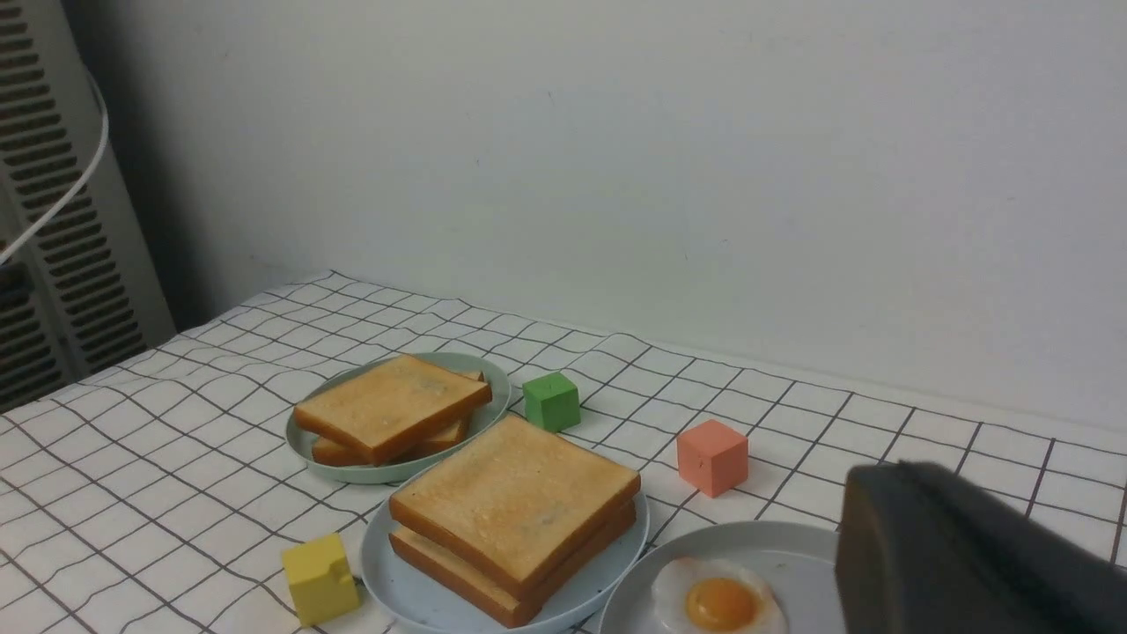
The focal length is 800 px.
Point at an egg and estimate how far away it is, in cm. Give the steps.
Pixel: (714, 597)
Edges: (651, 595), (773, 595)
Size in pixels = 773 − 651 = 122 px
Actual size ≈ 6.9 cm
Distance from the camera = focal length × actual size / size in pixels = 800 × 6.9 / 122 = 45.2 cm
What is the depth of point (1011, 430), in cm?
59.3
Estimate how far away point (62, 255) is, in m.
1.121
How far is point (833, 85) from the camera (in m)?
0.595
